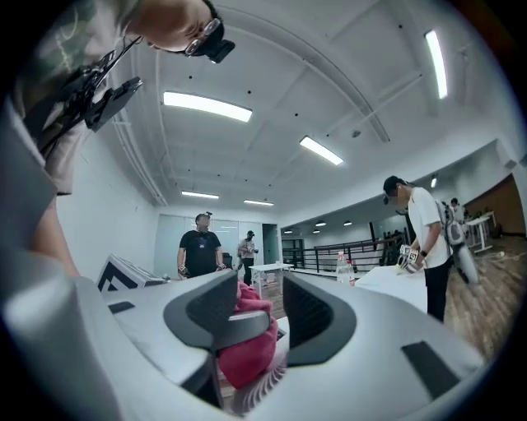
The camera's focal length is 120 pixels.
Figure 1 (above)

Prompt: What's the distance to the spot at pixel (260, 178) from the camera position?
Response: 4.5 m

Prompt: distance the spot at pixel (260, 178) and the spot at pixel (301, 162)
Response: 1.6 m

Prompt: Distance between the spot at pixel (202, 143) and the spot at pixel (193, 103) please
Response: 1.8 m

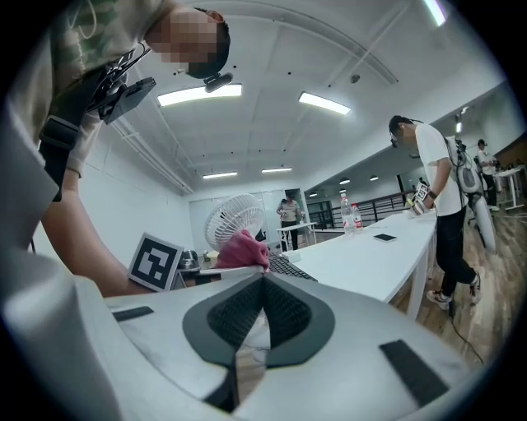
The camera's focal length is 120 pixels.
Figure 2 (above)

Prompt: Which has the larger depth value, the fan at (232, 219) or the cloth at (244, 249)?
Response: the fan

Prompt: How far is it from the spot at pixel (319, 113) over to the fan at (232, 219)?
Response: 3.9 m

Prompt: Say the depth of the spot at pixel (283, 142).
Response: 4.1 m

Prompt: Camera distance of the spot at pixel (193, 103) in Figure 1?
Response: 1.1 m

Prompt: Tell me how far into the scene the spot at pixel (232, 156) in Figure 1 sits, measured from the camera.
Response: 3.4 m

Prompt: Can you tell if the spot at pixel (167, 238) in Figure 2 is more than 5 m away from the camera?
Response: nope

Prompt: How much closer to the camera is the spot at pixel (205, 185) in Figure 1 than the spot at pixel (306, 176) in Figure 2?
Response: 0.7 m

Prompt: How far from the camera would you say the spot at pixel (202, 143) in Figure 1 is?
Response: 2.8 m

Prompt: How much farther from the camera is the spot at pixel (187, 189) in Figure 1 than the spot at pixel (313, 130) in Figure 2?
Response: 1.2 m

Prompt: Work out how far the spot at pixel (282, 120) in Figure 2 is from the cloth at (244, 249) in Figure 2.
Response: 3.8 m

